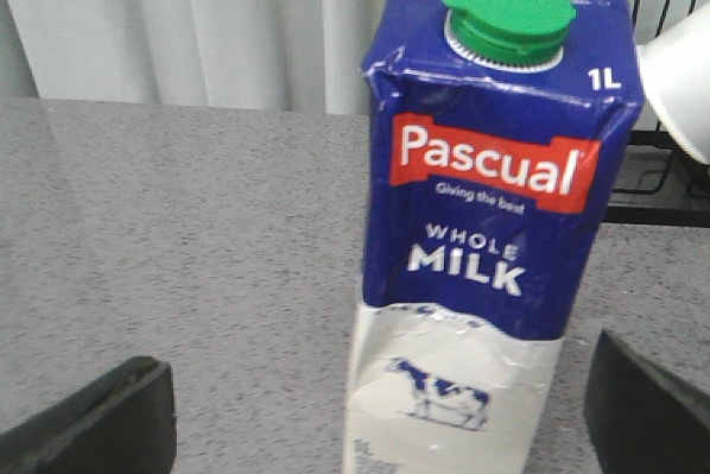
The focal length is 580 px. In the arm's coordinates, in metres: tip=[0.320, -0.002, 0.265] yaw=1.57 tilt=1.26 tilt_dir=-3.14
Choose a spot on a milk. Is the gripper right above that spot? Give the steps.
Milk: pixel (475, 254)
Going straight down, the gripper lands: below the picture
Gap right in the picture: about 0.029 m
Gap up in the picture: about 0.069 m
Picture right, in the arm's axes = (cos(yaw), sin(yaw)) = (cos(1.57), sin(1.57)) = (0.001, 1.000)
Picture up, in the arm's axes = (-sin(yaw), cos(yaw)) = (-1.000, 0.001)
Move = gap right * picture right + gap up * picture up = 0.029 * (0.001, 1.000) + 0.069 * (-1.000, 0.001) = (-0.069, 0.029) m
Goal = tip + move = (0.320, -0.002) + (-0.069, 0.029) = (0.251, 0.027) m
Length of the move = sqrt((-0.069)^2 + 0.029^2) = 0.075 m
Lined up (within 0.02 m)? 0.075 >= 0.02, so no
